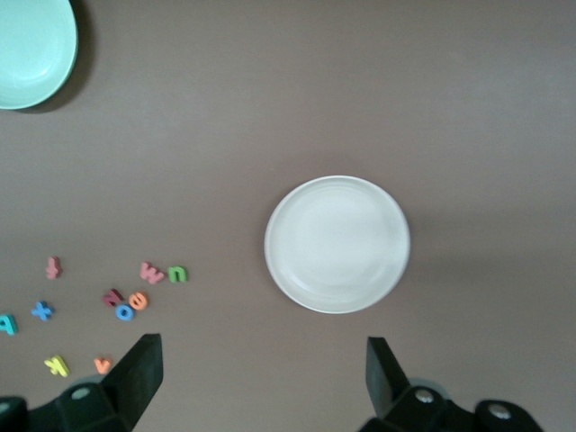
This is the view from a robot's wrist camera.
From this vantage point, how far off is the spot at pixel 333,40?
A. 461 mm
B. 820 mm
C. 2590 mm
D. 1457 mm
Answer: A. 461 mm
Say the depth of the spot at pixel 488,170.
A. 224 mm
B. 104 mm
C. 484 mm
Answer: C. 484 mm
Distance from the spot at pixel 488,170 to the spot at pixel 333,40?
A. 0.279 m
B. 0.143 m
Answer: A. 0.279 m
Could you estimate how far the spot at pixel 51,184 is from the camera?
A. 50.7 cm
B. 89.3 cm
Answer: A. 50.7 cm
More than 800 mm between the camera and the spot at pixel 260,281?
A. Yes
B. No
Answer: B. No
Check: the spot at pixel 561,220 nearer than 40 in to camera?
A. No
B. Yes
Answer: B. Yes
